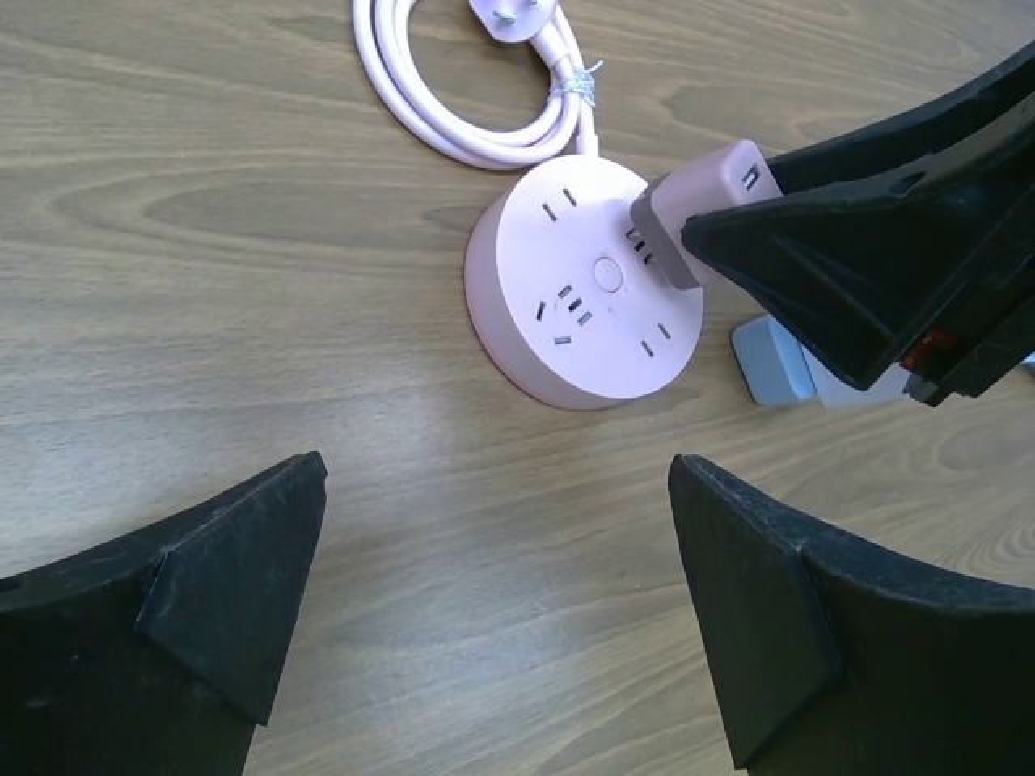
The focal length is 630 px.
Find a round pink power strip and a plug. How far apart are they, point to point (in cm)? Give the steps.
Round pink power strip: pixel (579, 319), depth ≈ 24.0 cm
Plug: pixel (526, 25), depth ≈ 26.0 cm
Offset across the image ≈ 12.6 cm
Depth offset = 26.0 − 24.0 = 2.0 cm
Straight-line distance = √(offset across the image² + depth offset²) = √(12.6² + 2.0²) = 12.8 cm
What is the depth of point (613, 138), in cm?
30.3
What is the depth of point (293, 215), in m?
0.22
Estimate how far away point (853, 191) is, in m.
0.17
